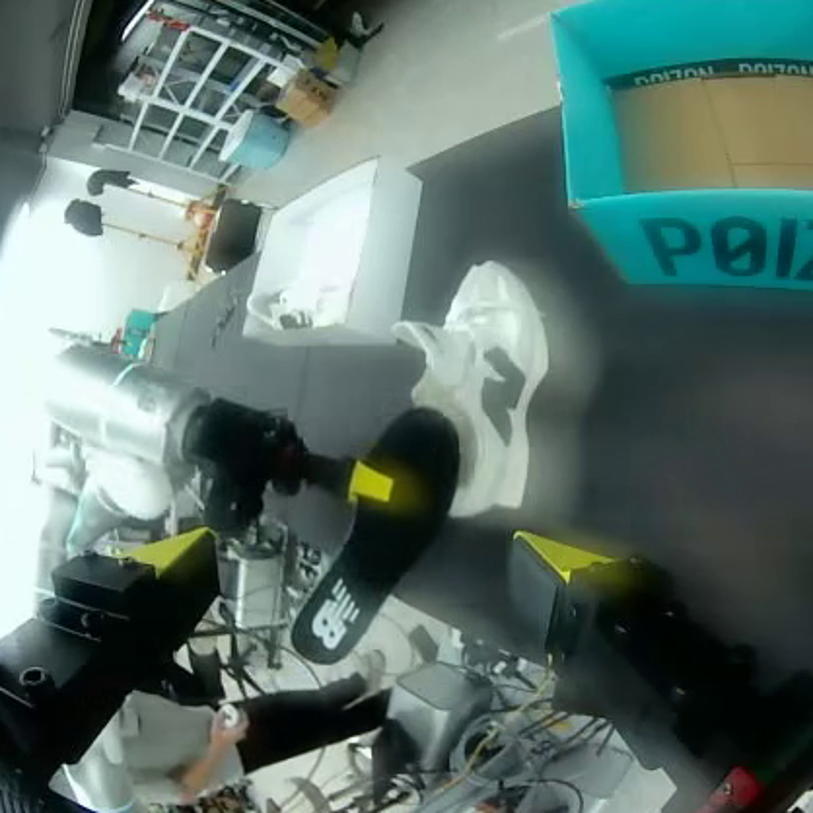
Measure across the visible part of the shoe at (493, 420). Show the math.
True span ≈ 24.5 cm
Opposite edges: (458, 292), (517, 504)
Span in the image = √((517 - 458)² + (504 - 292)²) = 220 px
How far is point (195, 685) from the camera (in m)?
1.932
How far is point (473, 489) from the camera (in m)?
0.395
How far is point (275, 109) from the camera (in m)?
3.321
